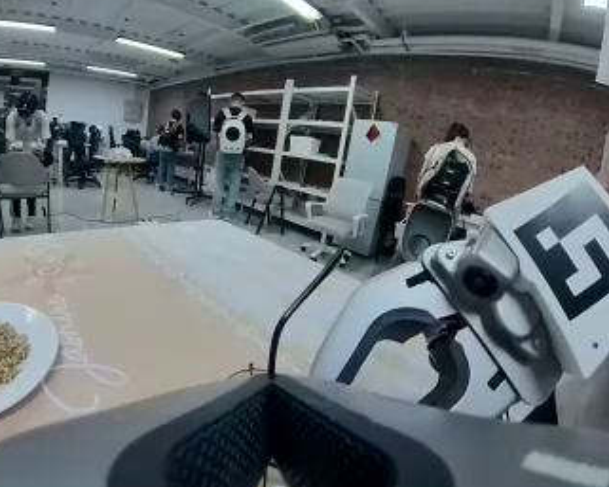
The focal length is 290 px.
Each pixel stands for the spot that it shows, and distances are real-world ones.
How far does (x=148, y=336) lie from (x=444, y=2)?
3834 mm

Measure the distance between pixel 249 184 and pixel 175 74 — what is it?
343.9cm

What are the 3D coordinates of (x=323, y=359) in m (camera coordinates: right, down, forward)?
(0.011, 0.064, 0.153)

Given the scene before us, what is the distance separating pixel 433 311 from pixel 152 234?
0.504 metres

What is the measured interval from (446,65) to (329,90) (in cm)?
149.8

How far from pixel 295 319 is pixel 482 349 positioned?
0.734 ft

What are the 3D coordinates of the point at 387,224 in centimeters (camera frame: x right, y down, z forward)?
(98.7, -22.1, 333.1)

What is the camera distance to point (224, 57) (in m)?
4.636

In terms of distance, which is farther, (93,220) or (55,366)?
(93,220)

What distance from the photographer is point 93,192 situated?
12.631ft

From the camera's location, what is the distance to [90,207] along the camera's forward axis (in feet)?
10.157

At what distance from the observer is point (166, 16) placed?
3.169 meters

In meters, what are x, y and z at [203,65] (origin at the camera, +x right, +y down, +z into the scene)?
(-1.865, -3.463, 4.699)

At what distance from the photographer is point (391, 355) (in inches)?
11.76

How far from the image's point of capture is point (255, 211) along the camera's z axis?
427.4cm

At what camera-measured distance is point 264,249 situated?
547 mm

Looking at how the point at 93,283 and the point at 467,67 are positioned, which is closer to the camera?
the point at 93,283

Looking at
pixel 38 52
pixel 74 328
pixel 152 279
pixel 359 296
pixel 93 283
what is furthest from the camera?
pixel 38 52

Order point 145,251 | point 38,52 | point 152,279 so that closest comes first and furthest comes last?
point 152,279, point 145,251, point 38,52

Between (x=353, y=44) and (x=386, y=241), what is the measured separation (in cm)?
257.8

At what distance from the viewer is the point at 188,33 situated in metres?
3.748

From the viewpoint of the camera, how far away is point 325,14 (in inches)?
123.36

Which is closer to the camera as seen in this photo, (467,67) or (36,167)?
(36,167)
